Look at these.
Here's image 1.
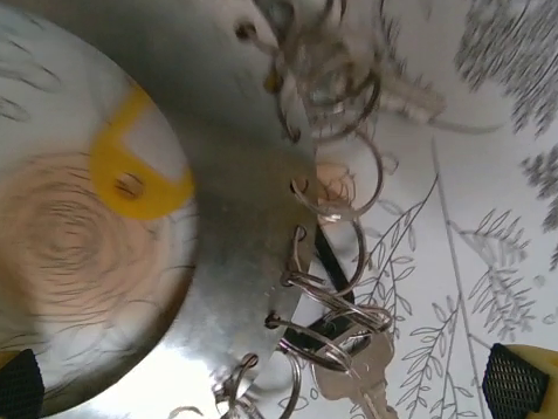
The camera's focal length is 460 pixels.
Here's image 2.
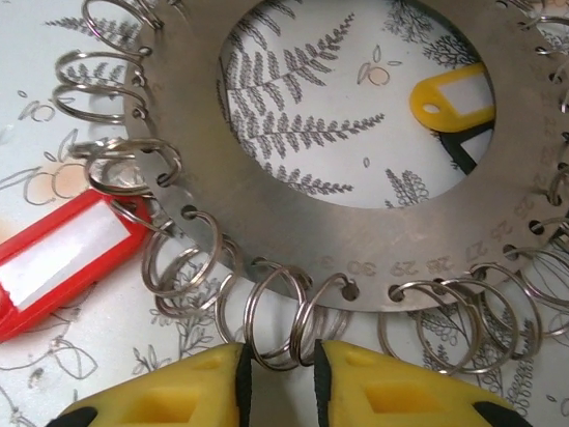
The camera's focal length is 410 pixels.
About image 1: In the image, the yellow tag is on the left.
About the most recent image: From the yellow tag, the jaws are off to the left as seen in the photo.
